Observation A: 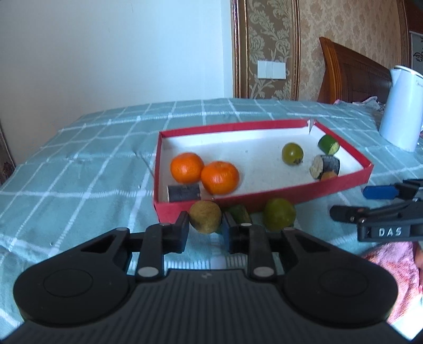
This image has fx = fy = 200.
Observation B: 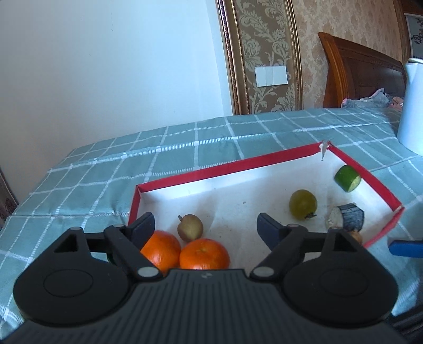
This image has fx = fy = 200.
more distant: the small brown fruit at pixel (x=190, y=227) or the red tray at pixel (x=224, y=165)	red tray
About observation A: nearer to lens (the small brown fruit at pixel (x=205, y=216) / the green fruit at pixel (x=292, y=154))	small brown fruit
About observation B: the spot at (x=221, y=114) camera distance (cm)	88.3
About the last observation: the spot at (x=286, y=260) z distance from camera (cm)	6.6
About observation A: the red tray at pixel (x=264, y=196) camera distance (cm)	19.1
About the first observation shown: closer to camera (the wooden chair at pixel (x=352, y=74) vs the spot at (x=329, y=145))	spot at (x=329, y=145)
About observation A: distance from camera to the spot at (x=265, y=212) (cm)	18.4
